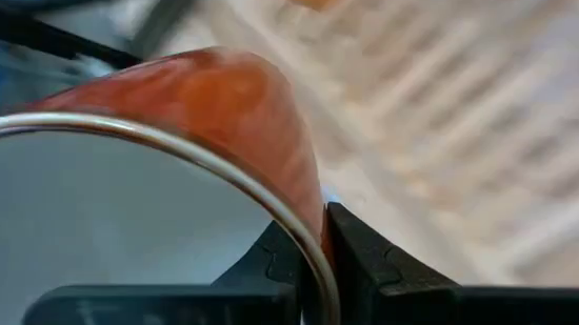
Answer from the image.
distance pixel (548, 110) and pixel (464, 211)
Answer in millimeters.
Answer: About 83 millimeters
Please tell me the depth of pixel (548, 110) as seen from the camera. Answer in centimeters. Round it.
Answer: About 22 centimeters
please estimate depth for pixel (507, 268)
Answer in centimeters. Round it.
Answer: About 22 centimeters
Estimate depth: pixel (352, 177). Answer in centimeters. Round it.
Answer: About 32 centimeters
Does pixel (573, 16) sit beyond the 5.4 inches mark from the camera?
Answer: Yes
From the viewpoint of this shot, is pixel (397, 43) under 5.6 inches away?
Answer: No
